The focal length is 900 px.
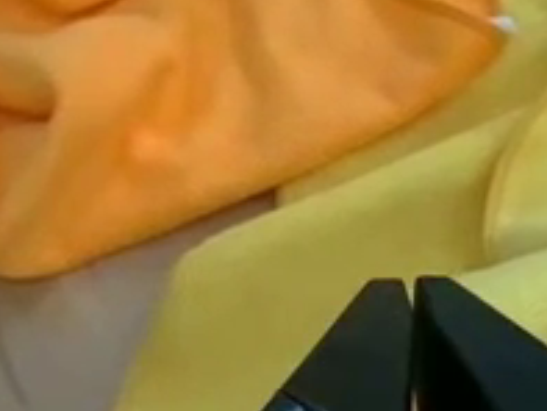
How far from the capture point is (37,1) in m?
0.35

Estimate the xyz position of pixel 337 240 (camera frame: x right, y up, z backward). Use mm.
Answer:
(22, -11, -299)

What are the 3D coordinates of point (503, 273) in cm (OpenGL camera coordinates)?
(5.4, -1.6, -20.8)

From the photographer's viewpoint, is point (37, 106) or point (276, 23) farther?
point (276, 23)

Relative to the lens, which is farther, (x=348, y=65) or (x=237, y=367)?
(x=348, y=65)

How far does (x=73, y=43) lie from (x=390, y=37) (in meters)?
0.12

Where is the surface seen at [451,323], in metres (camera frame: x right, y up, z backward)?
(0.018, -0.012, -0.089)

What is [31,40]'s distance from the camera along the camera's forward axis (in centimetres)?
32.3

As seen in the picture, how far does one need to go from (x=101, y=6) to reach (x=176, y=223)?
0.09 metres

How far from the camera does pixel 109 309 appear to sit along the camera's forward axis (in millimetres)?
320

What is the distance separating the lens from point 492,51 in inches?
12.91

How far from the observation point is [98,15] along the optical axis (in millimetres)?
351

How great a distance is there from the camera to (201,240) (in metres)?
0.33

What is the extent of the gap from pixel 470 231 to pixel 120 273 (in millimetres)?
123

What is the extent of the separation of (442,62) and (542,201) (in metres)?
0.07

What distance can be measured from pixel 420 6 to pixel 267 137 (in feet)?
0.25

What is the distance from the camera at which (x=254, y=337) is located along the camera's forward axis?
0.30 metres

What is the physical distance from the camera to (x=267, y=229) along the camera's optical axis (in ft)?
0.97

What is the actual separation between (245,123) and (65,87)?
0.07 meters

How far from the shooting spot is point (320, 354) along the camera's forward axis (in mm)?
82
